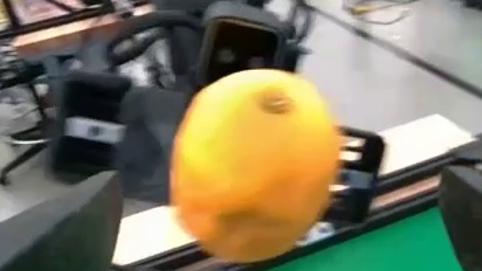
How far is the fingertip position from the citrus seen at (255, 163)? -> Distance is 2.1 centimetres.
